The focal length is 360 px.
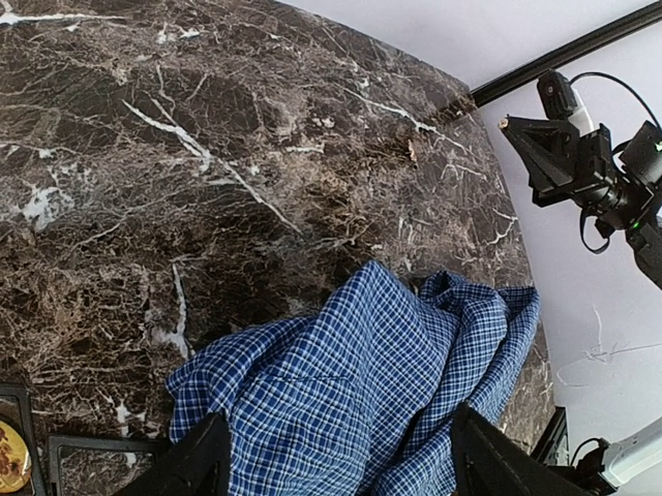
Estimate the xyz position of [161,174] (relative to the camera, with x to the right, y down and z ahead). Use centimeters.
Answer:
(-11.1, -4.8, 21.8)

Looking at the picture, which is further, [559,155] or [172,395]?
[559,155]

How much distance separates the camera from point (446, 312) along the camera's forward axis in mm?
291

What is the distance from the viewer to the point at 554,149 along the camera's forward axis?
28.4 centimetres

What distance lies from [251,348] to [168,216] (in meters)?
0.108

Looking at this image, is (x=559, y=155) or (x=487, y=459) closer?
(x=487, y=459)

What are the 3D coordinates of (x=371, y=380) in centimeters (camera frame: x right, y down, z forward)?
(3.0, 9.1, 22.6)

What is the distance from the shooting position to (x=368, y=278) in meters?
0.213

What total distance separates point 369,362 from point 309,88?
26.2 centimetres

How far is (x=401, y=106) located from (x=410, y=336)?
12.73 inches

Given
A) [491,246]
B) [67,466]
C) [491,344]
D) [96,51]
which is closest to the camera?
[67,466]

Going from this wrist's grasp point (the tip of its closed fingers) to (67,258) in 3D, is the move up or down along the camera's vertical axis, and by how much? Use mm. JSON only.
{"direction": "up", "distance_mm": 46}

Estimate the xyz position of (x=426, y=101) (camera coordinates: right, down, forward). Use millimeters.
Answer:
(150, -216, 491)

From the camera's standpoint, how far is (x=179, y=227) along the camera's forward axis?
219 millimetres

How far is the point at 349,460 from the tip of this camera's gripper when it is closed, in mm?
119

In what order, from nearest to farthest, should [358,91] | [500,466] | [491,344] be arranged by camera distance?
[500,466] → [491,344] → [358,91]

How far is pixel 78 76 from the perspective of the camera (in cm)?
18.7

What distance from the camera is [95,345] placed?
16.7 cm

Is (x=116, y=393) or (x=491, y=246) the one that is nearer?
(x=116, y=393)

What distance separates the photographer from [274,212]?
0.271 m

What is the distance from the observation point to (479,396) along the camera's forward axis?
249 millimetres

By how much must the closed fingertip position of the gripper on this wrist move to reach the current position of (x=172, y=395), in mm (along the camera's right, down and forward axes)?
(-90, 31, 84)

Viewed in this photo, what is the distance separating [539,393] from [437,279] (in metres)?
0.393

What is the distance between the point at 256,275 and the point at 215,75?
169 millimetres

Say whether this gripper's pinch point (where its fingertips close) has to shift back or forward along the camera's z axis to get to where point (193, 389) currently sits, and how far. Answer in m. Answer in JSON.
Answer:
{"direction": "forward", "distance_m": 0.055}

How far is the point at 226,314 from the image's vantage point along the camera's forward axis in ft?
0.738

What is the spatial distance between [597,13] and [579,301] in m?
0.560
